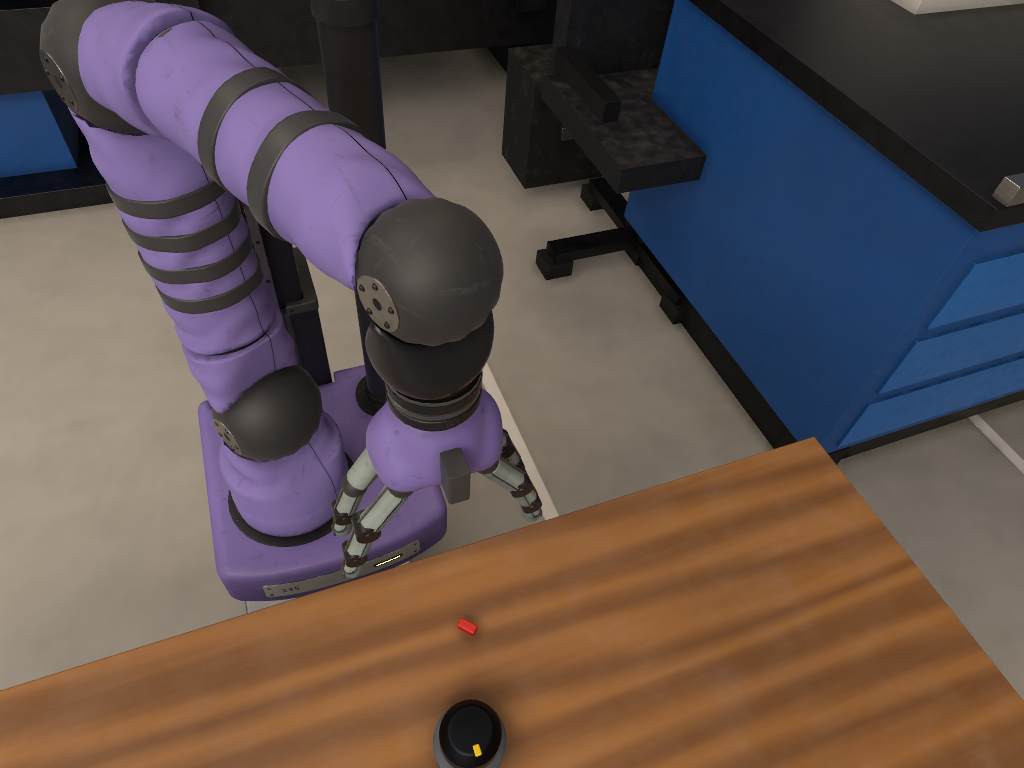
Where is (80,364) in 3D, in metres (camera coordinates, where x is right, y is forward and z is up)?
(-1.278, 2.027, 0.058)

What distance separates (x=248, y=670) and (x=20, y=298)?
2083 millimetres

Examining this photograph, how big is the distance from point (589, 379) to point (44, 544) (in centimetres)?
151.0

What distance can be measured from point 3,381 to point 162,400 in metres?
0.462

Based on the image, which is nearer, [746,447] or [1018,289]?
[1018,289]

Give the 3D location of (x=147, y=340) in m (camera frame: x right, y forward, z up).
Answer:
(-1.121, 2.106, 0.134)

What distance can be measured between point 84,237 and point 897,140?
248.0 centimetres

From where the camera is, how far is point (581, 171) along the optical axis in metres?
2.718

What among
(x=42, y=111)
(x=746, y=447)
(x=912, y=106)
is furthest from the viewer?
(x=42, y=111)

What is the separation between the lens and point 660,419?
6.725ft

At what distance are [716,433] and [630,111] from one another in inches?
39.38

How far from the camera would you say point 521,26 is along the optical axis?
266.0 cm

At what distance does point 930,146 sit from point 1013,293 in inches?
16.75

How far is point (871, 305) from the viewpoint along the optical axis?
151.3 cm

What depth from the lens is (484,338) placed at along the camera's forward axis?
397mm

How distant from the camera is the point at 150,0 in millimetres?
486

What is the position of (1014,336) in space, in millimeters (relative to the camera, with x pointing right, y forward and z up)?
(1227, 1672, 116)

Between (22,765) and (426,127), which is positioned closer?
(22,765)

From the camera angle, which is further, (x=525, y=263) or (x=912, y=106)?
(x=525, y=263)

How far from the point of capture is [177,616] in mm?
1575

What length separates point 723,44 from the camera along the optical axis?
176.4cm

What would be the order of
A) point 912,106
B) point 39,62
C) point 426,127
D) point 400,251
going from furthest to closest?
point 426,127, point 39,62, point 912,106, point 400,251

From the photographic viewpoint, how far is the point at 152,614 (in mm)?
1573
